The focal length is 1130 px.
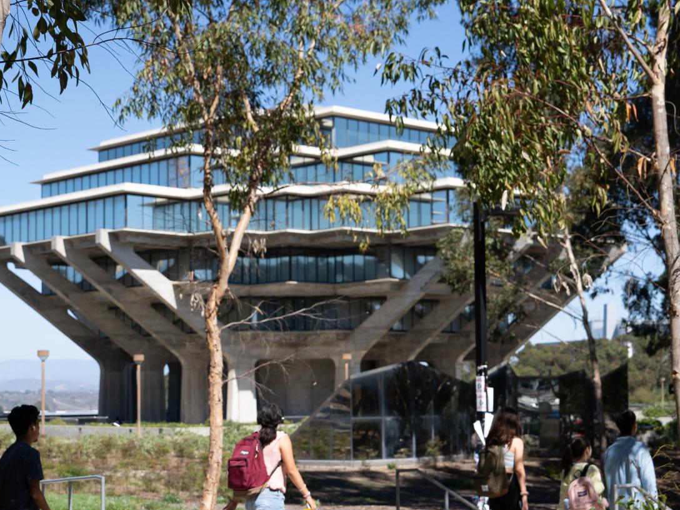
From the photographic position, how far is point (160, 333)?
6441 centimetres

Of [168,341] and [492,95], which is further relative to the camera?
[168,341]

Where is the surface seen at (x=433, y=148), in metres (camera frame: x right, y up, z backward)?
(0.96, 1.09, -11.70)

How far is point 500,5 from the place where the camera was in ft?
33.2

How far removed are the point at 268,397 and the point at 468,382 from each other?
30.6 metres

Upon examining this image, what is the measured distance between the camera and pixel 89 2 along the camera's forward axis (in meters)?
15.5

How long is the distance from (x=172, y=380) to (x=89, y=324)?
8.30 meters

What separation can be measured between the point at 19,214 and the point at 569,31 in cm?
5618

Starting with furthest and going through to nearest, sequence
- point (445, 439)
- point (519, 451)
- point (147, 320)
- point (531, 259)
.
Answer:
point (147, 320) > point (531, 259) > point (445, 439) > point (519, 451)

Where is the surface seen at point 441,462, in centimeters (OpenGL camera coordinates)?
(314, -642, -3494)

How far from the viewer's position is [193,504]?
79.5ft

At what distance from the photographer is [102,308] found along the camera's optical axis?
6676 centimetres

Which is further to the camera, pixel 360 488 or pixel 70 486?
pixel 360 488

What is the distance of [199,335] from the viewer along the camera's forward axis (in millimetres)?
65201

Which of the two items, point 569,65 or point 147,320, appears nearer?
point 569,65

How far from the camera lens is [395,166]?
53.6 ft

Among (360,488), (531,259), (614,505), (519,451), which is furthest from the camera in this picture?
(531,259)

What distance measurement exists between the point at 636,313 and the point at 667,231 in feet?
90.4

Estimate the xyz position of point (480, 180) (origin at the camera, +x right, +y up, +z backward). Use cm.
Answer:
(120, 64, -979)

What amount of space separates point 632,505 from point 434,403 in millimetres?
27095

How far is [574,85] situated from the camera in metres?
9.69

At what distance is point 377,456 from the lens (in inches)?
1287

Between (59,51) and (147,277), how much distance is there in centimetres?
5271
